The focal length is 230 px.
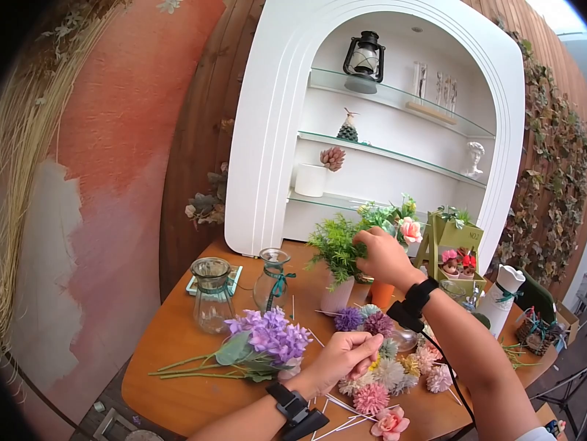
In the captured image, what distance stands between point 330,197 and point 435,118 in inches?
21.33

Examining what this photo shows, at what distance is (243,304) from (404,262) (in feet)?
1.325

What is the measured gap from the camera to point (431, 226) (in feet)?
2.014

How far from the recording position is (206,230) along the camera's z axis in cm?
94.2

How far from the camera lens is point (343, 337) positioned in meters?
0.275

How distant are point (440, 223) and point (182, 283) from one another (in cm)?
75.0

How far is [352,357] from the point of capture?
24.2 cm

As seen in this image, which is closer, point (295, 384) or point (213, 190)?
point (295, 384)

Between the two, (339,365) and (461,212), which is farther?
(461,212)

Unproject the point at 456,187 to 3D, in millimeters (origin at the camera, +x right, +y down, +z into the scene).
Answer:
(709, -153, 795)

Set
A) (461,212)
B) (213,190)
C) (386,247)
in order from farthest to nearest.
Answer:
(213,190) → (461,212) → (386,247)

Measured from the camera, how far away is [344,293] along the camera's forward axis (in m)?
0.492

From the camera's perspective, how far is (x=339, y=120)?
0.756 m

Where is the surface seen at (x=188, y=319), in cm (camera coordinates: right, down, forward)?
(-22.2, 20.1, 40.1)

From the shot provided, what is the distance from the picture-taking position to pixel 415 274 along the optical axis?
304 mm

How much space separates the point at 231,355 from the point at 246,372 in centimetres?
4.2

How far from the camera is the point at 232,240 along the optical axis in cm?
71.8

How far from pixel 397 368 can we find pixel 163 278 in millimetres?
1129

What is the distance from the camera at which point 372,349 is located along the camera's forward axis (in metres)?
0.251

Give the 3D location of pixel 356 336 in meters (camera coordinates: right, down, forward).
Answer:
(0.087, 0.162, 0.277)

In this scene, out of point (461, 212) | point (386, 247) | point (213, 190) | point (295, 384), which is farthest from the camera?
point (213, 190)

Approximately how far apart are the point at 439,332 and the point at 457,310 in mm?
44

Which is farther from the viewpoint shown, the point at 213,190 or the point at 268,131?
the point at 213,190
